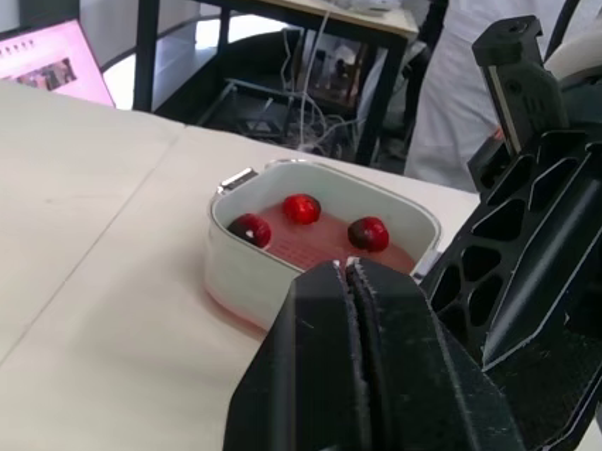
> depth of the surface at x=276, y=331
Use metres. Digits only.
0.073
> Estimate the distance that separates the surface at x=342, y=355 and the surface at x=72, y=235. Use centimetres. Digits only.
42.0
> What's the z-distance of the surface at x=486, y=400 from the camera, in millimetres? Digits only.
63
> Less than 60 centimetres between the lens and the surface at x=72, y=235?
Yes
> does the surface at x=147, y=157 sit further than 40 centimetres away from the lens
Yes
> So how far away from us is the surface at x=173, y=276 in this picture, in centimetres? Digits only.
42.4
